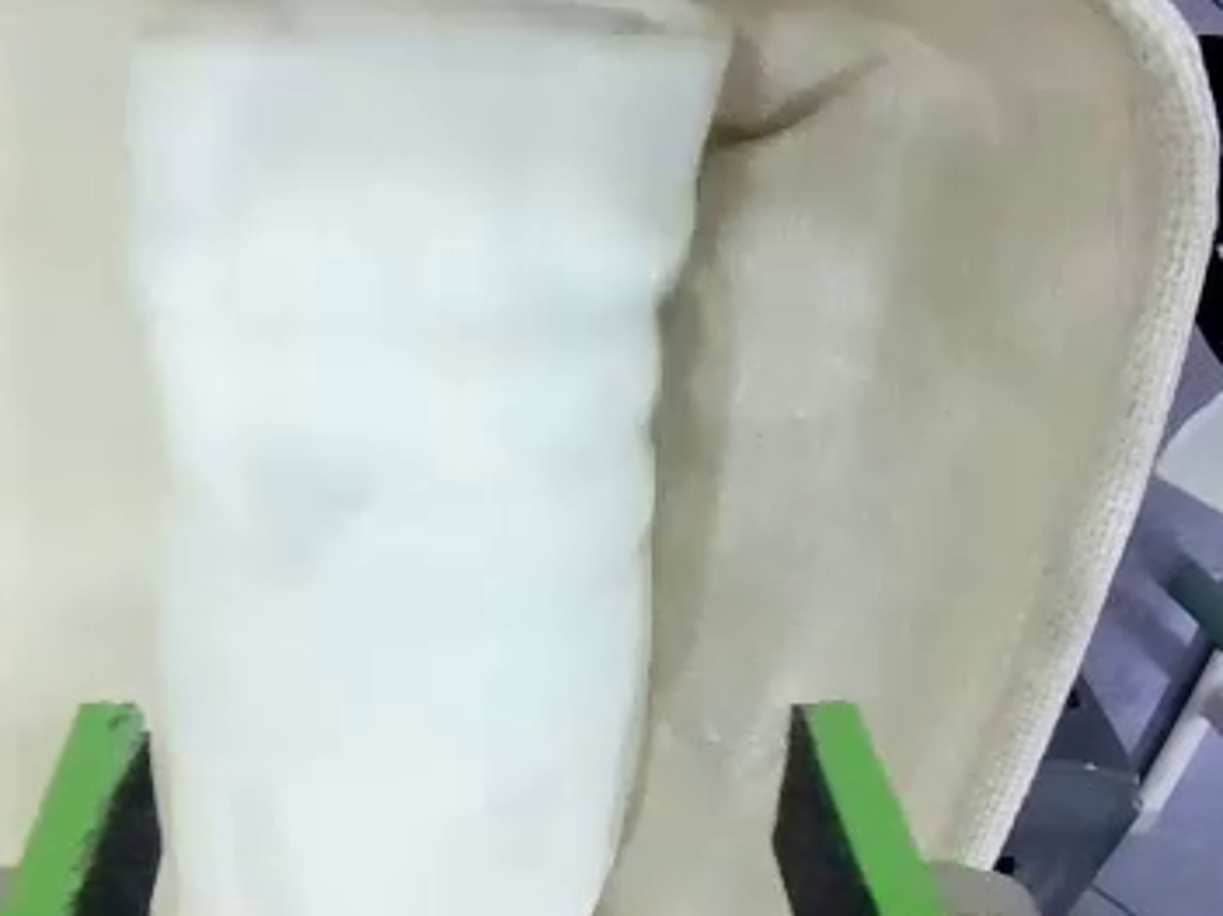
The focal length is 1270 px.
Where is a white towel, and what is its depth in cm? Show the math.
Location: (419, 534)
Endpoints: (168, 511), (648, 572)
Apparent size = √((648 − 168)² + (572 − 511)²) = 484 px
Real size ≈ 7.4 cm
Distance from the camera = focal length × real size / apparent size = 1270 × 7.4 / 484 = 19.4 cm
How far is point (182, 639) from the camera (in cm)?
19.4
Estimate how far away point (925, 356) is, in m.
0.194
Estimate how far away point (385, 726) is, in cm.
19.1
